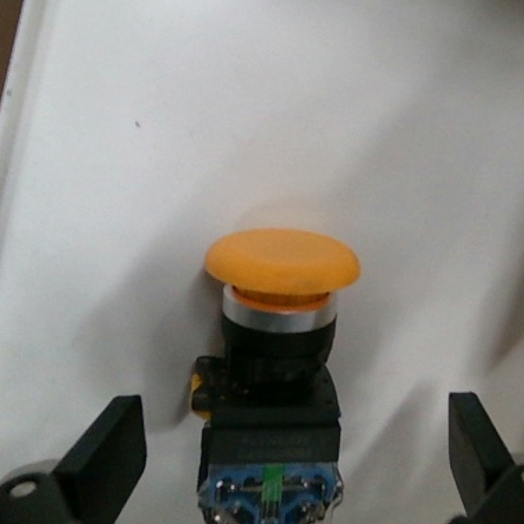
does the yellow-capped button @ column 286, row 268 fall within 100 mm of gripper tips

Yes

